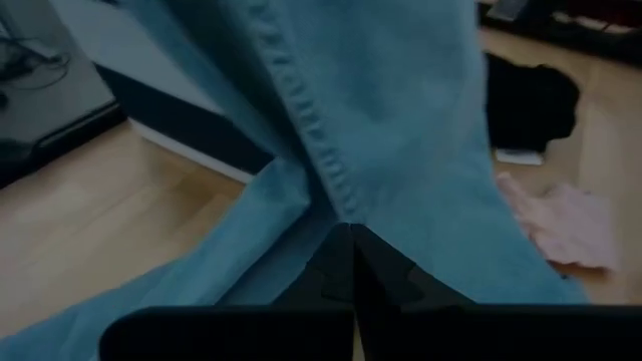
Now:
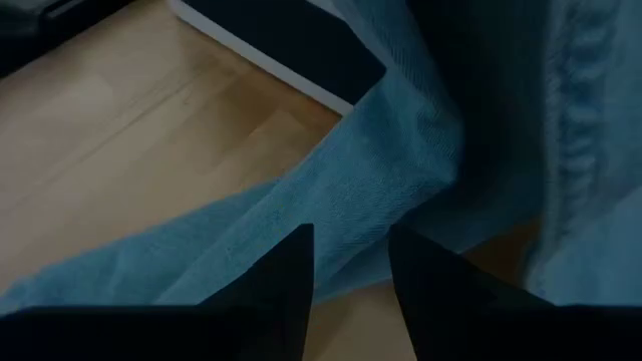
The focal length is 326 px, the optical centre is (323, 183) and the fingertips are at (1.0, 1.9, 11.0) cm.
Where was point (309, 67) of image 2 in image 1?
[235, 159]
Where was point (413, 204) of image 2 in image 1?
[286, 223]
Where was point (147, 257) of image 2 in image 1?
[100, 314]
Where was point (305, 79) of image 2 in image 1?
[234, 168]
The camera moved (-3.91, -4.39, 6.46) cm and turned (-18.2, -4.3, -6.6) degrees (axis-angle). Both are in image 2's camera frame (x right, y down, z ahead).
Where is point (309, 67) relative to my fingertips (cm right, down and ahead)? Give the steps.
In image 1: (235, 159)
Lens distortion: small
With the camera's turn undone = (235, 159) rotated by (18.2, 4.3, 6.6) degrees = (265, 41)
Disparity in x = 265 - 309 = -44 px
Pixels from centre = 265 - 323 = -58 px
Depth = (focal length * move right - pixels from centre * move ahead) / disparity = (326 * (-3.91) - (-58) * 6.46) / (-44) = (-1274.66 - (-374.68)) / (-44) = -899.98 / (-44) = 20.5 cm
Right of the camera = (x - centre x) * depth / focal length = (309 - 323) * 20.5 / 326 = -0.9 cm
Down from the camera = (y - centre y) * depth / focal length = (67 - 183) * 20.5 / 326 = -7.3 cm
From the fingertips = (right, down, depth) - fingertips = (-0.9, -7.3, 20.5) - (1.0, 1.9, 11.0) = (-1.9, -9.2, 9.5) cm
If I closed now, would that point be between the fingertips? no
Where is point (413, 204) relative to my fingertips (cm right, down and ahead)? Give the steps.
In image 1: (286, 223)
Lens distortion: small
With the camera's turn undone = (286, 223) rotated by (18.2, 4.3, 6.6) degrees = (312, 116)
Disparity in x = 312 - 413 = -101 px
Pixels from centre = 312 - 323 = -11 px
Depth = (focal length * move right - pixels from centre * move ahead) / disparity = (326 * (-3.91) - (-11) * 6.46) / (-101) = (-1274.66 - (-71.06)) / (-101) = -1203.6 / (-101) = 11.9 cm
Right of the camera = (x - centre x) * depth / focal length = (413 - 323) * 11.9 / 326 = 3.3 cm
Down from the camera = (y - centre y) * depth / focal length = (204 - 183) * 11.9 / 326 = 0.8 cm
From the fingertips = (right, down, depth) - fingertips = (3.3, 0.8, 11.9) - (1.0, 1.9, 11.0) = (2.3, -1.1, 0.9) cm
If I closed now, would that point be between the fingertips? maybe
